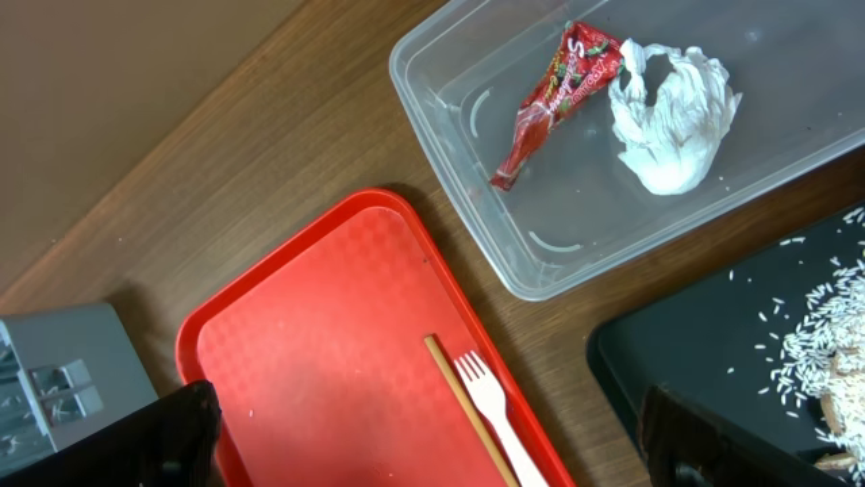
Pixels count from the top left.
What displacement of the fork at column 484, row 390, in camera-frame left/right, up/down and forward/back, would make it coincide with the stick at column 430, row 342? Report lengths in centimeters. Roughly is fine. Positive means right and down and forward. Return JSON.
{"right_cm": -4, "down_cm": -3, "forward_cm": 2}
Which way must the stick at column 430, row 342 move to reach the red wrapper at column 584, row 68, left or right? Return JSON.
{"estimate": "right"}
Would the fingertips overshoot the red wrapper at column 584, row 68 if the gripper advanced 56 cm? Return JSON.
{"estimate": true}
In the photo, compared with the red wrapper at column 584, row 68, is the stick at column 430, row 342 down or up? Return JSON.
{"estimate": "down"}
